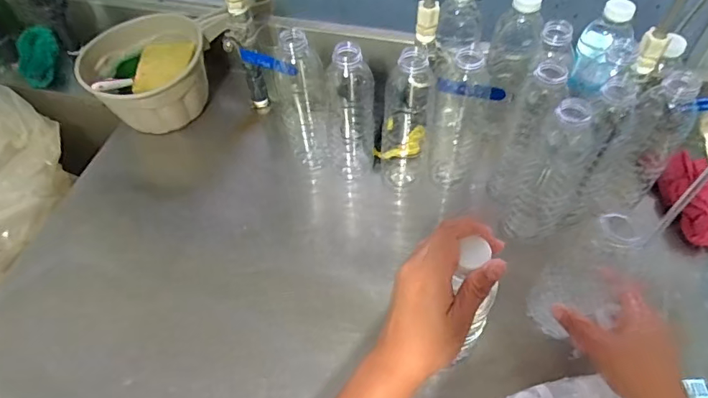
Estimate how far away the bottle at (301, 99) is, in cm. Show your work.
Edge pixels: (296, 28), (303, 165)
Actual size ≈ 17.8 cm
Apparent size = √((303 - 296)² + (165 - 28)²) = 137 px
Focal length ≈ 480 px
Depth = focal length × actual size / apparent size = 480 × 17.8 / 137 = 62.4 cm
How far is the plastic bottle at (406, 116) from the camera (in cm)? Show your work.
Edge pixels: (415, 45), (394, 186)
Actual size ≈ 17.6 cm
Apparent size = √((415 - 394)² + (186 - 45)²) = 143 px
Depth = focal length × actual size / apparent size = 480 × 17.6 / 143 = 59.1 cm
